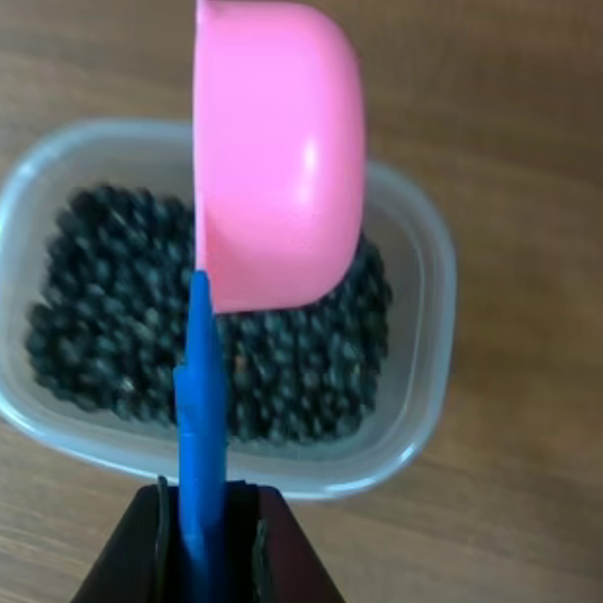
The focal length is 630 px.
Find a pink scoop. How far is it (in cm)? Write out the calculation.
Location: (279, 86)
Edge pixels: (195, 154), (364, 154)
Size in pixels = 364 - 195 = 169 px
Physical size ≈ 3.5 cm
Distance = focal length · physical size / size in pixels = 630 · 3.5 / 169 = 13.0 cm
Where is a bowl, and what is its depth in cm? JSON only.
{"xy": [123, 152], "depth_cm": 23.0}
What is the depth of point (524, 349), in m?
0.278
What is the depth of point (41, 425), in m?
0.205
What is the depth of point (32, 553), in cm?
26.9
